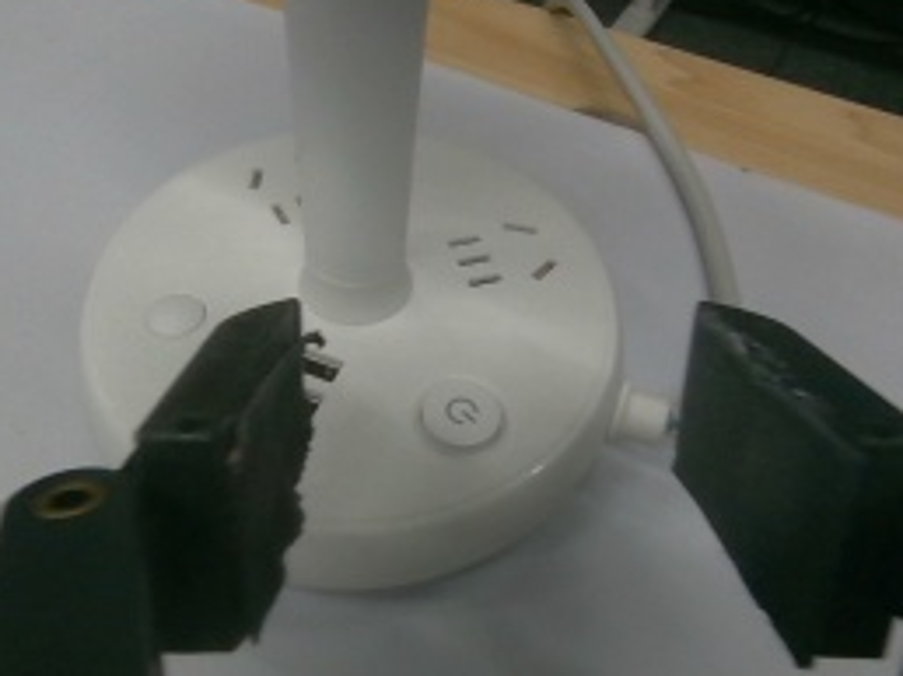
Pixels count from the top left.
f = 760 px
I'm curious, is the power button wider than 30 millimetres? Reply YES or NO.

NO

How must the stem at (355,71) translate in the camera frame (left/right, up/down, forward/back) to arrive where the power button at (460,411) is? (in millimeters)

18 millimetres to the right, 56 millimetres down, 29 millimetres forward

